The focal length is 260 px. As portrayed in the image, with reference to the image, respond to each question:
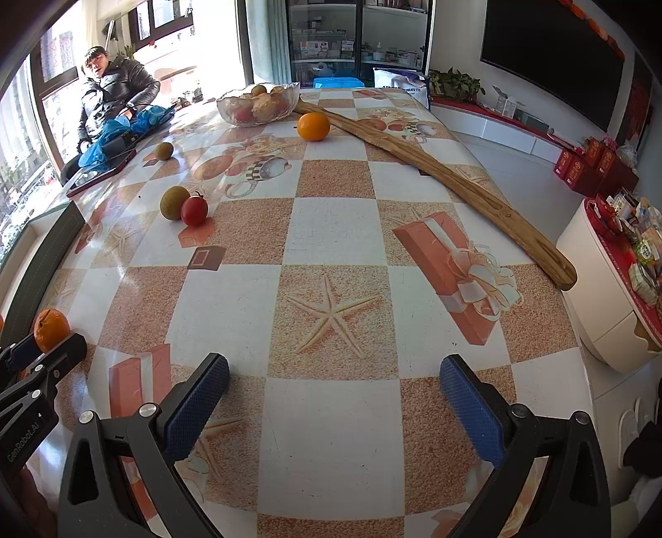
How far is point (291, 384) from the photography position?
10.8cm

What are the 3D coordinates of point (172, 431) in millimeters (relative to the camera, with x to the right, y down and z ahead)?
(-50, 46, 57)

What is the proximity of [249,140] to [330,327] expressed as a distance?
0.848 feet

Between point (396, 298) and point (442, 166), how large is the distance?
0.479ft

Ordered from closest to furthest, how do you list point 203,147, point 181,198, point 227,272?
point 227,272 → point 181,198 → point 203,147

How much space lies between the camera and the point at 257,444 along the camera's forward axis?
91mm

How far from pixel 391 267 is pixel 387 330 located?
4.0 cm

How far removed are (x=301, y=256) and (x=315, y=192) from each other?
6.6 centimetres

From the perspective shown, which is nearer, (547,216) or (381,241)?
(381,241)

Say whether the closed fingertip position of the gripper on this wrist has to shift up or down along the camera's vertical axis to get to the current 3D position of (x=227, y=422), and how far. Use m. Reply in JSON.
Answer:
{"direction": "down", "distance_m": 0.027}

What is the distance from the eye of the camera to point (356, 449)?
9.1 cm

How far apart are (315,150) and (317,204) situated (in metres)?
0.096

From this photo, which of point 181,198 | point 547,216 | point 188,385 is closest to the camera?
point 188,385

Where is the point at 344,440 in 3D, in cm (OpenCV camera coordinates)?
(0.5, 6.7, 9.4)

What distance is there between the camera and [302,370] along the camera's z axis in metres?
0.112

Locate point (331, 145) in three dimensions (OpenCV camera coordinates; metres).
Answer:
(-0.002, -0.146, 0.244)

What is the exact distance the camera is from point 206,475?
80 millimetres

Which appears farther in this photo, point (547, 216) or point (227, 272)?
point (547, 216)

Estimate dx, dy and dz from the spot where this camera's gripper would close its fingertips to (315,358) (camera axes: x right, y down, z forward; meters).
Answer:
(-0.009, -0.001, -0.013)

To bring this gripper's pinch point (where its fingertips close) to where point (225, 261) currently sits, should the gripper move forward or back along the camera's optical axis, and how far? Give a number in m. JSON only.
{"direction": "forward", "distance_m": 0.020}

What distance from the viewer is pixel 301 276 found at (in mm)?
143

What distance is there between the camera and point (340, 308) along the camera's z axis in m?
0.131

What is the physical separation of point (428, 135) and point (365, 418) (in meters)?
0.306

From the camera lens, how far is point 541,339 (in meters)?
0.112

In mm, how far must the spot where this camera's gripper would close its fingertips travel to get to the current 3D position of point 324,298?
29

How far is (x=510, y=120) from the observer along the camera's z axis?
1.372 m

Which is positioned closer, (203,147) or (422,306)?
(422,306)
